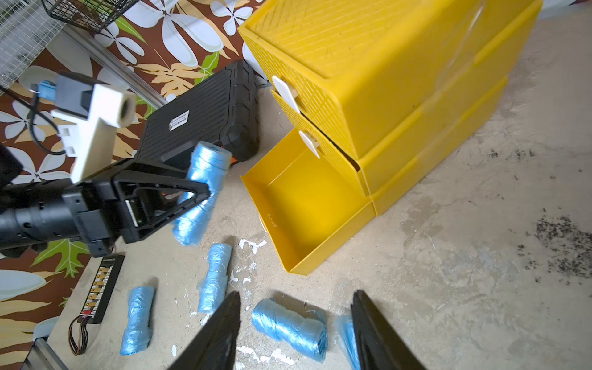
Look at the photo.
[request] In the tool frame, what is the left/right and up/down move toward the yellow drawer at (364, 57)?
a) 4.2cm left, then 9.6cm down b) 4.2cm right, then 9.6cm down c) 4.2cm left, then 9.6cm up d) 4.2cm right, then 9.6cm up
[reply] d)
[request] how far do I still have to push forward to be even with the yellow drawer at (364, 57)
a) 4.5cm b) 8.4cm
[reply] b)
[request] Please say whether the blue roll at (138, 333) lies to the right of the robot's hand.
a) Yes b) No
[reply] b)
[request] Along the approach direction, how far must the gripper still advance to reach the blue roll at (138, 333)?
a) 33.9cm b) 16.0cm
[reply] b)
